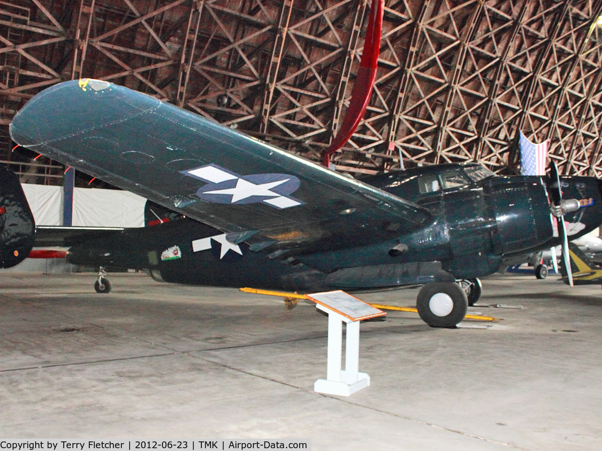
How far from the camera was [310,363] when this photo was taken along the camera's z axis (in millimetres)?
4723

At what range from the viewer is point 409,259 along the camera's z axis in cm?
696

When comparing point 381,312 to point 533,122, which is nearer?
point 381,312

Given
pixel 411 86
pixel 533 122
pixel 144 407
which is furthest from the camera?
pixel 533 122

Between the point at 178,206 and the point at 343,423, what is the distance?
11.4 feet

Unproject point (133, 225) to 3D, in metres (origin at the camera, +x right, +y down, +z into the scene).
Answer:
(-6.25, -0.01, 18.77)

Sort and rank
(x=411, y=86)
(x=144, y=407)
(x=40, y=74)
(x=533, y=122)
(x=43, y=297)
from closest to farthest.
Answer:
(x=144, y=407)
(x=43, y=297)
(x=40, y=74)
(x=411, y=86)
(x=533, y=122)

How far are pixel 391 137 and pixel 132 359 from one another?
20.1 metres

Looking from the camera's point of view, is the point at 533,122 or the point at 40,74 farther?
the point at 533,122

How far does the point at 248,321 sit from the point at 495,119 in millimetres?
24914

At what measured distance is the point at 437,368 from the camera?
4495 millimetres

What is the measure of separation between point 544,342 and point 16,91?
15.6 m

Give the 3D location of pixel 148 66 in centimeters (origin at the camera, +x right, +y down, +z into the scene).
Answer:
(-517, -537, 1703)

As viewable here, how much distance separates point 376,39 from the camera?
53.0 feet

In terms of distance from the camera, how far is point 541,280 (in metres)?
19.4

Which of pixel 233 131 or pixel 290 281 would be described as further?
pixel 290 281

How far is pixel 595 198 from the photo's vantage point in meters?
6.86

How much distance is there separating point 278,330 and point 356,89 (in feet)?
41.1

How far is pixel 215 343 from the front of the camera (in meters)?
5.71

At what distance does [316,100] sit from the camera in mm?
22187

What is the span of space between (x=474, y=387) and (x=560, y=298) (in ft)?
31.2

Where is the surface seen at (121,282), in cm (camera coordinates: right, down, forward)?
(-542, 173, 1517)

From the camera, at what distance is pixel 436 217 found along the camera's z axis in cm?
680
